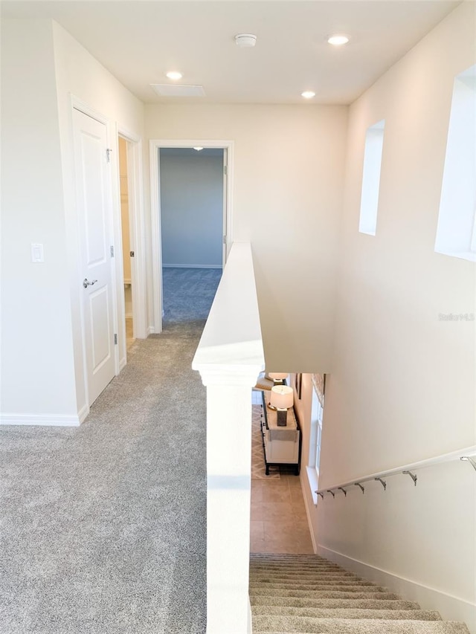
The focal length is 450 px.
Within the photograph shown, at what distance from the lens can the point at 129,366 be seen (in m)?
4.11

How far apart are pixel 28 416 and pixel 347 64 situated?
10.8ft

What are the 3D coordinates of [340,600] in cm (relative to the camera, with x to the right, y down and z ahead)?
(49, 135, 215)

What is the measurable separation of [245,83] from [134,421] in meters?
2.87

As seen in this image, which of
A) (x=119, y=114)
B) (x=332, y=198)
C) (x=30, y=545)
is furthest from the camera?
(x=332, y=198)

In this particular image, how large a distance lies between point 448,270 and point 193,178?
883cm

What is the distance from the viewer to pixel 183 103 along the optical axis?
459cm

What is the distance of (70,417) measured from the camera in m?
2.98

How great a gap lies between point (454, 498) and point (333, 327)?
3263 mm

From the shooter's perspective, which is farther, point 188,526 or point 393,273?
point 393,273

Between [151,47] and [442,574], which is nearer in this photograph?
[442,574]

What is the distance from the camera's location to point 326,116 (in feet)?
15.3

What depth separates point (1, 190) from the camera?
2.67 metres

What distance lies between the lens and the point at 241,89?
400cm

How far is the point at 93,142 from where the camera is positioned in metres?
3.17

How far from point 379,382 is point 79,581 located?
2343 millimetres

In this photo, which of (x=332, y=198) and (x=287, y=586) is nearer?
(x=287, y=586)

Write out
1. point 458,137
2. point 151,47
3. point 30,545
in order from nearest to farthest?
point 30,545 < point 458,137 < point 151,47

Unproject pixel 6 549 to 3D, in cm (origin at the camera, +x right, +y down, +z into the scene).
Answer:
(-100, 100, 194)

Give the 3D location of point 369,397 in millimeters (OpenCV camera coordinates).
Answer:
(1043, 638, 3586)

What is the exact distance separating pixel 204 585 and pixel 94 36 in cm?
299

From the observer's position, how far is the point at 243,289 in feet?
6.82

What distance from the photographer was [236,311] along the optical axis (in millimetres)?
1646
